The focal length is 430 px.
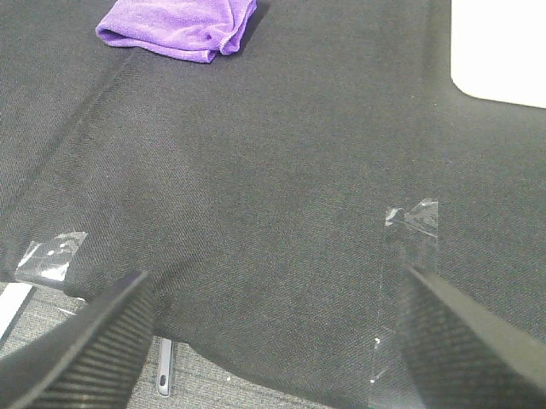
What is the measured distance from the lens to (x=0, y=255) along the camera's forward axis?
0.357 meters

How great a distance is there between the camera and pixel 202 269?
1.148 ft

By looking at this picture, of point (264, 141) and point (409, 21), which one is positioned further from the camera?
point (409, 21)

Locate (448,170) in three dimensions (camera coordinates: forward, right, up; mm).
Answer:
(404, 165, 18)

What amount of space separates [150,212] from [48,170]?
11.3 cm

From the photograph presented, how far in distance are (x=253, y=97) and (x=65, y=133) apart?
0.194m

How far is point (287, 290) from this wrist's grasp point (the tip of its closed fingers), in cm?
22.5

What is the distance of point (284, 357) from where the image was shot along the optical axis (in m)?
0.313

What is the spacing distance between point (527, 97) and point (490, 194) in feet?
0.460

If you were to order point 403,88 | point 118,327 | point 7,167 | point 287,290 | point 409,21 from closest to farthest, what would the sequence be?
point 118,327 → point 287,290 → point 7,167 → point 403,88 → point 409,21

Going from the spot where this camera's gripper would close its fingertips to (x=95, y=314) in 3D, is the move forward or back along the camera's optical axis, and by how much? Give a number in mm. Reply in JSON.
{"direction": "back", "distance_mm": 29}

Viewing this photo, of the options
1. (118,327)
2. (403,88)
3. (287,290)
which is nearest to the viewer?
(118,327)

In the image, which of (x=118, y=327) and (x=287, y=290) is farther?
(x=287, y=290)

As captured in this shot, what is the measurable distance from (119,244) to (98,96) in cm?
18.4

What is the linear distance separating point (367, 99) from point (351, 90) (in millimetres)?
21

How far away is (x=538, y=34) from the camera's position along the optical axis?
511 mm

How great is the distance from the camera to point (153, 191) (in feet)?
1.286

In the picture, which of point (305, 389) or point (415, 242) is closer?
point (305, 389)

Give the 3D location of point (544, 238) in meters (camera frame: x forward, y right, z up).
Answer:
(0.365, 0.230, -0.041)

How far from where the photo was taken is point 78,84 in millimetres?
471

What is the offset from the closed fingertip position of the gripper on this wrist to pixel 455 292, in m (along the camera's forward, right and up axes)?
(-0.019, 0.043, 0.007)

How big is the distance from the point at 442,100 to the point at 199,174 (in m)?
0.266

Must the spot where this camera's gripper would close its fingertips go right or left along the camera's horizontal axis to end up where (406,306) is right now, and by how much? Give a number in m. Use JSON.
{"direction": "right", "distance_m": 0.035}

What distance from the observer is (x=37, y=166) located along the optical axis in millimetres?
408

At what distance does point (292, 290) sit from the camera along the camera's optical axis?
33.9 cm

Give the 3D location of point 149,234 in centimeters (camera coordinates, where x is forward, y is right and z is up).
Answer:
(36.7, -10.6, -3.9)

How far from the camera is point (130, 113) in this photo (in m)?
0.446
